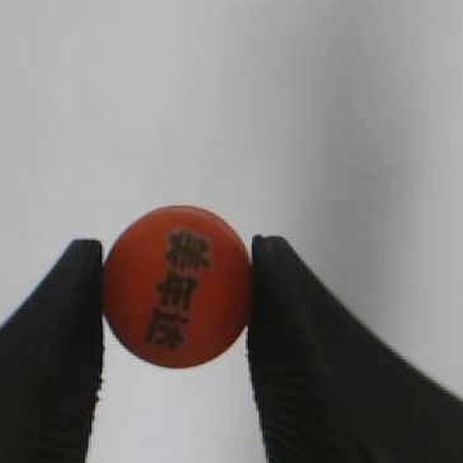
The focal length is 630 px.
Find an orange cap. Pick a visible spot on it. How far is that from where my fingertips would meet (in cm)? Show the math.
Where the fingertips would meet: at (179, 289), depth ≈ 12.1 cm
Orange cap: at (178, 269), depth ≈ 11.5 cm
Ahead = object depth − fingertip depth = 11.5 − 12.1 = -0.6 cm
Right of the fingertips ≈ 0.0 cm
Down from the fingertips ≈ -0.5 cm
Total distance = √(ahead² + right² + down²) = √((-0.6)² + 0.0² + (-0.5)²) = 0.8 cm
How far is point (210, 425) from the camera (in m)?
0.368
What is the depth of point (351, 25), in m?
0.386
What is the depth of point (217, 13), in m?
0.392
